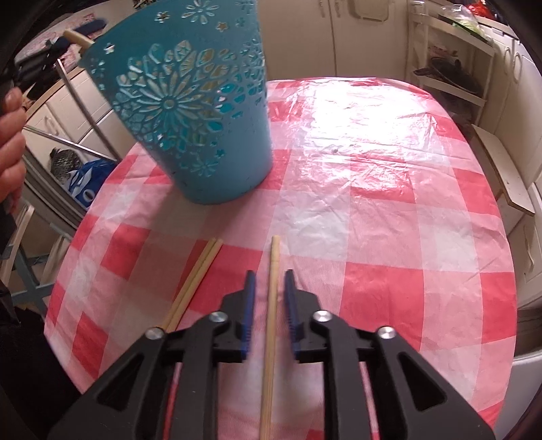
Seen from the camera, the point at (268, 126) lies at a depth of 15.5 centimeters.
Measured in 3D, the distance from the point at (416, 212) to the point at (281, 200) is 10.9 centimeters.
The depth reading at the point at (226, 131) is 11.9 centimeters.
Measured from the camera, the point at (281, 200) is 16.3 centimeters away.
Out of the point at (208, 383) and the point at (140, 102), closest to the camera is the point at (208, 383).
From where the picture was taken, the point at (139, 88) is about 7.4 centimeters away.
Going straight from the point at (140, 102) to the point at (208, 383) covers 13.1 centimeters.
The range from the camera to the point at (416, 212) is 13.2 centimeters.
